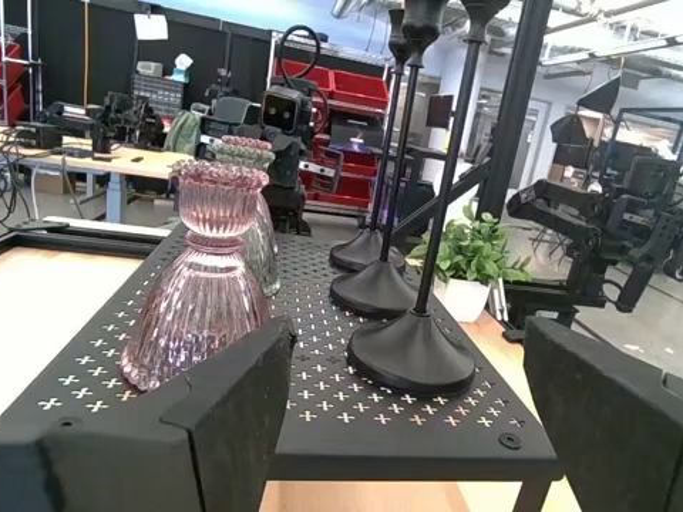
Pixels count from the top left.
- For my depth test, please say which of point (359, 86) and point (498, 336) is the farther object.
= point (359, 86)
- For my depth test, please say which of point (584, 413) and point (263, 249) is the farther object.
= point (263, 249)
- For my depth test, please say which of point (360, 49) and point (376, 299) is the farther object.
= point (360, 49)
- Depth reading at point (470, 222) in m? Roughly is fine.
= 0.64
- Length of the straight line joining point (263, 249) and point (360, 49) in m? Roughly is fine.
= 4.91
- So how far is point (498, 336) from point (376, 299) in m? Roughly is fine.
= 0.41
